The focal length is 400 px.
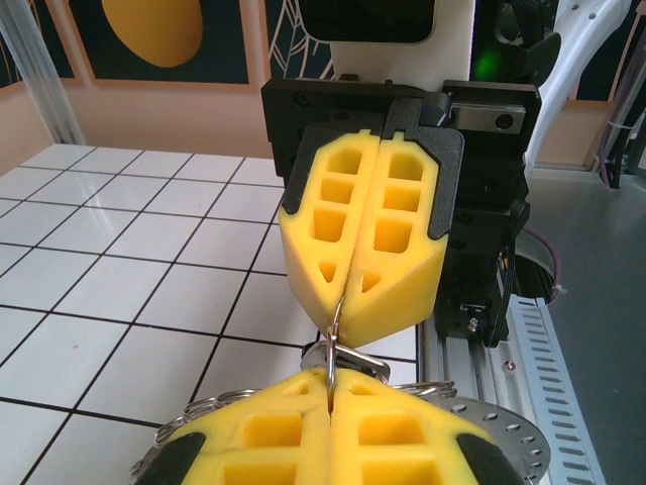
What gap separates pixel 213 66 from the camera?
70.2 cm

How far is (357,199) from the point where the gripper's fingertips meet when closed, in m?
0.055

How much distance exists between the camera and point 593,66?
59.6 centimetres

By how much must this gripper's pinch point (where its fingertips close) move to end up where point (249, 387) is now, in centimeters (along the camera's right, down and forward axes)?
(-6.7, 9.6, 27.1)

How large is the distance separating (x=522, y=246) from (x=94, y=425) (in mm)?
511

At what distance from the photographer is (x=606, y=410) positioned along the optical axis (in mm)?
343

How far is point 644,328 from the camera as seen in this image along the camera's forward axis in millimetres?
412

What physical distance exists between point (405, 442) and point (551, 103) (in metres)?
0.387

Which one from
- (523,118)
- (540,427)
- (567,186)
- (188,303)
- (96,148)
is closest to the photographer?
(523,118)

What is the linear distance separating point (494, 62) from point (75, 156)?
0.758 m

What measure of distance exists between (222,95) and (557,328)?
645 mm

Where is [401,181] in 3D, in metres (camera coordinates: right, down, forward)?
(0.024, -0.019, 0.120)

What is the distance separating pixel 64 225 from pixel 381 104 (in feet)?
1.886

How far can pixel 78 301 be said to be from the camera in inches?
17.75

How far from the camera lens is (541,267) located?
1.592ft

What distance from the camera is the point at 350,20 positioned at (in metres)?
0.128

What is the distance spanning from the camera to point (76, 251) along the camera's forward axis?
520 millimetres

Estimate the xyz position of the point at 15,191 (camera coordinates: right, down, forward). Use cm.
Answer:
(-49.4, -8.6, 63.9)

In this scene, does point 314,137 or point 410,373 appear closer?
point 314,137

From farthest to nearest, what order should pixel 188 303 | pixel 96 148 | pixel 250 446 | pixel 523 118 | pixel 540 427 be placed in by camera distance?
pixel 96 148 → pixel 188 303 → pixel 540 427 → pixel 523 118 → pixel 250 446

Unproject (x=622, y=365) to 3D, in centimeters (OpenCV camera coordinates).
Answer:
(28.9, 11.5, 37.9)

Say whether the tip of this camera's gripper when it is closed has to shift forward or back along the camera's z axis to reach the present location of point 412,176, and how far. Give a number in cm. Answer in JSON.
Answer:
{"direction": "forward", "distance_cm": 3.4}

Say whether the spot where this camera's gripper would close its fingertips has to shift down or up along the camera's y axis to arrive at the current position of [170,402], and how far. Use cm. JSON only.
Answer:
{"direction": "down", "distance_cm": 10.7}

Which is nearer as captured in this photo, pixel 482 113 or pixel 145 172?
pixel 482 113

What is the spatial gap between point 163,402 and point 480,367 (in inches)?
11.62

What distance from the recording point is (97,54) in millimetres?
726
